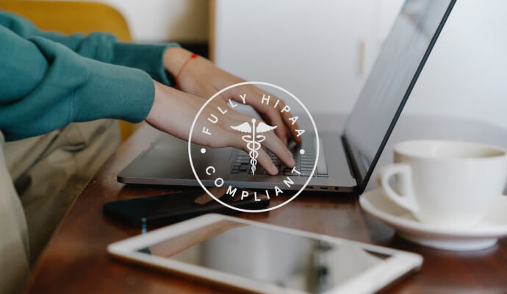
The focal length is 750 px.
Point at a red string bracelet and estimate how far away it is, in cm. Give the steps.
Pixel: (182, 67)
Edge pixels: (174, 87), (194, 53)
Apparent size = √((194 − 174)² + (87 − 53)²) = 39 px
Real size ≈ 5.2 cm
Depth = focal length × real size ÷ apparent size = 750 × 5.2 ÷ 39 = 100.0 cm
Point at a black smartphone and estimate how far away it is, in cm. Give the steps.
Pixel: (176, 208)
Edge pixels: (104, 212), (269, 201)
Apparent size = √((269 − 104)² + (212 − 201)²) = 165 px
Real size ≈ 13.4 cm
Depth = focal length × real size ÷ apparent size = 750 × 13.4 ÷ 165 = 60.9 cm
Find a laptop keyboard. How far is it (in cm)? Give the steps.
Pixel: (283, 170)
Edge pixels: (231, 166), (314, 159)
Apparent size = √((314 − 231)² + (166 − 159)²) = 83 px
Real size ≈ 8.5 cm
Depth = focal length × real size ÷ apparent size = 750 × 8.5 ÷ 83 = 76.8 cm
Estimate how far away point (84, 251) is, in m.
0.550
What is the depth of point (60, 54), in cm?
65.6
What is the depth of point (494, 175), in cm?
55.4
